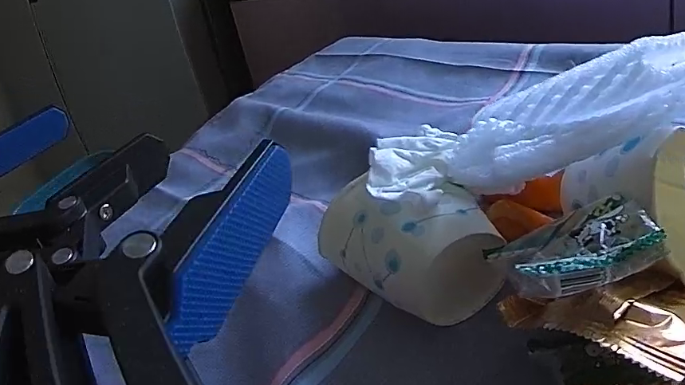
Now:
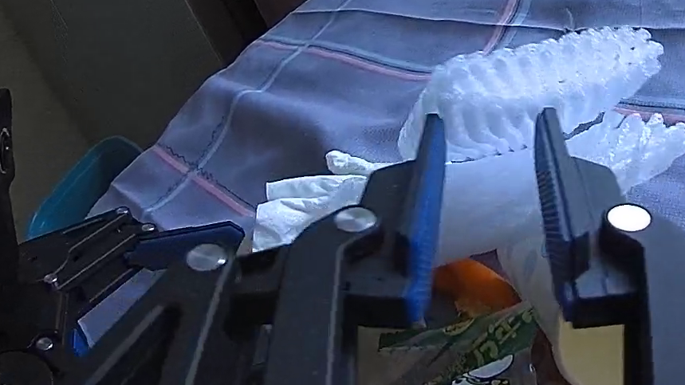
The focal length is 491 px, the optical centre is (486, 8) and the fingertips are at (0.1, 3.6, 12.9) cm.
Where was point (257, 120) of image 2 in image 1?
[303, 130]
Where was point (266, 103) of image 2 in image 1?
[310, 117]
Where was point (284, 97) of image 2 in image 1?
[326, 114]
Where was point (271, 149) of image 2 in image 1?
[320, 151]
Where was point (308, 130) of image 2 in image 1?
[359, 135]
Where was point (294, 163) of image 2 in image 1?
[347, 162]
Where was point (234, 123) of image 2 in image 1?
[276, 132]
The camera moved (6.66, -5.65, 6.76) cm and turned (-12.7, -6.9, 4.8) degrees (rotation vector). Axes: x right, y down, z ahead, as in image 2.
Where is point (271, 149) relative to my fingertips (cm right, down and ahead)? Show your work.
In image 1: (320, 151)
Lens distortion: too large to triangulate
Estimated depth ≈ 28.6 cm
Right of the camera ≈ -13.9 cm
Down from the camera ≈ 9.1 cm
From the fingertips = (right, down, depth) - fingertips = (-13.9, 9.1, 28.6) - (0.1, 3.6, 12.9) = (-14.0, 5.5, 15.7) cm
Is that point where the fingertips would close? no
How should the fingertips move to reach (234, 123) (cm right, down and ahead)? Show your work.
In image 1: (276, 132)
Lens distortion: too large to triangulate
Estimated depth ≈ 31.8 cm
Right of the camera ≈ -18.4 cm
Down from the camera ≈ 8.3 cm
From the fingertips = (right, down, depth) - fingertips = (-18.4, 8.3, 31.8) - (0.1, 3.6, 12.9) = (-18.5, 4.7, 18.9) cm
Is that point where the fingertips would close? no
